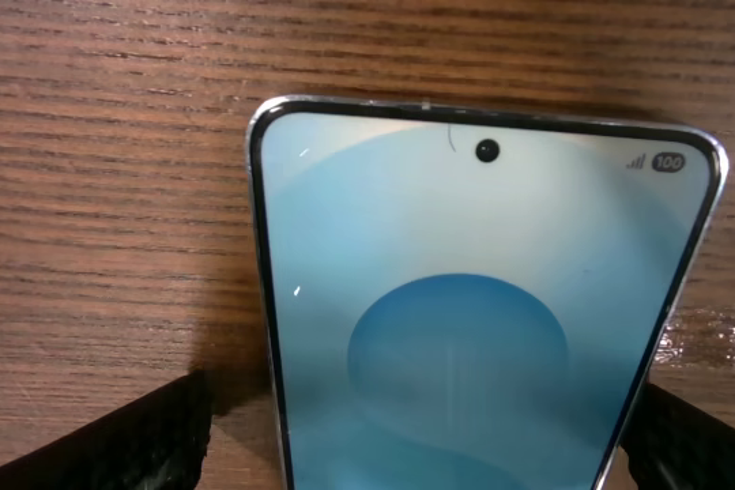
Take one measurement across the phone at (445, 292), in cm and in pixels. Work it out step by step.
Real size: about 7.1 cm
Opposite edges: (263, 292), (678, 292)
Apparent size = 678 - 263 = 415 px
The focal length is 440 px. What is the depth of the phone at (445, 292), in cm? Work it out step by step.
Distance = focal length * real size / apparent size = 440 * 7.1 / 415 = 7.5 cm
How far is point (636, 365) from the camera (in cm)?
8.1
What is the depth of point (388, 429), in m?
0.09
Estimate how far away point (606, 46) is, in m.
0.07
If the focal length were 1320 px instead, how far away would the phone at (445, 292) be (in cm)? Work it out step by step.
Distance = focal length * real size / apparent size = 1320 * 7.1 / 415 = 22.6 cm
